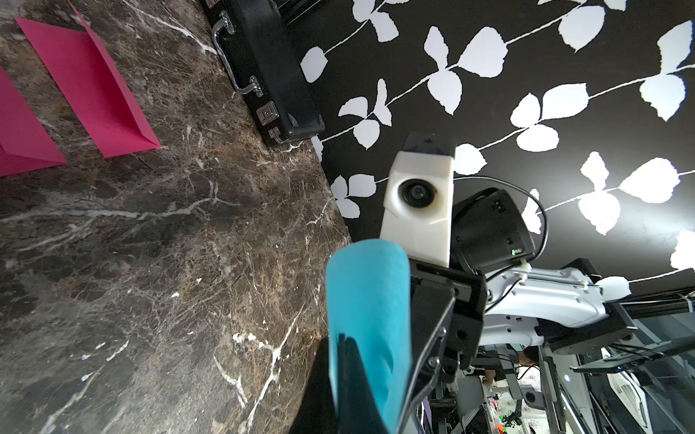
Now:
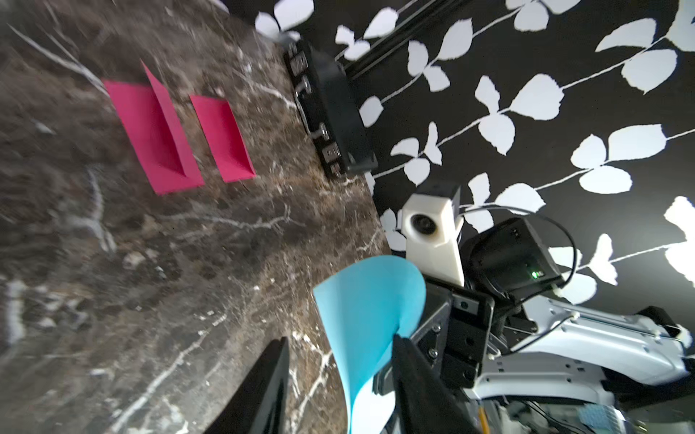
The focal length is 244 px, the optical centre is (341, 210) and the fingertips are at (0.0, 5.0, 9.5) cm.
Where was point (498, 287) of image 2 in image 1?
[472, 264]
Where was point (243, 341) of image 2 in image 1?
[161, 367]
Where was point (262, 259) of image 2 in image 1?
[181, 256]
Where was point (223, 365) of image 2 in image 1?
[130, 408]
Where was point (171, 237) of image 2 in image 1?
[7, 251]
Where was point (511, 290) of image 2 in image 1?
[483, 267]
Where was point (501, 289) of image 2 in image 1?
[475, 265]
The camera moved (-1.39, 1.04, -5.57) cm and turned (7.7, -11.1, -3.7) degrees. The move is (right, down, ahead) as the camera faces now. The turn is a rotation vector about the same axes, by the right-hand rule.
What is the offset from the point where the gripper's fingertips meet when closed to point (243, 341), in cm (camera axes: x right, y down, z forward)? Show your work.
In image 1: (161, 367)
Lens distortion: small
Without the rotation = (161, 367) rotated by (-7.7, 11.1, 3.7) degrees = (203, 384)
Shift in y = 384 − 341 = 43 px
Pixels from centre = 384 − 210 = 174 px
Depth = (focal length × move down − pixels from centre × move ahead) / shift = (244 × 1.04 − 174 × (-5.57)) / 43 = (253.76 − (-969.18)) / 43 = 1222.94 / 43 = 28.4 cm
Right of the camera ≈ -11.4 cm
Down from the camera ≈ 14.3 cm
Offset = (right, down, depth) − fingertips = (-11.4, 14.3, 28.4) − (0.0, 5.0, 9.5) = (-11.4, 9.3, 18.9) cm
Would closing now pinch that exact spot? no
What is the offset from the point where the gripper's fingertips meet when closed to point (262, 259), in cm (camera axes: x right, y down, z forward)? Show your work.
In image 1: (181, 256)
Lens distortion: small
Without the rotation = (181, 256) rotated by (-7.7, 11.1, 3.7) degrees = (235, 276)
Shift in x = 235 − 262 = -27 px
Pixels from centre = 235 − 341 = -106 px
Depth = (focal length × move right − pixels from centre × move ahead) / shift = (244 × (-1.39) − (-106) × (-5.57)) / (-27) = (-339.16 − 590.42) / (-27) = -929.58 / (-27) = 34.4 cm
Right of the camera ≈ -11.1 cm
Down from the camera ≈ 6.4 cm
Offset = (right, down, depth) − fingertips = (-11.1, 6.4, 34.4) − (0.0, 5.0, 9.5) = (-11.1, 1.4, 24.9) cm
Would closing now pinch that exact spot? no
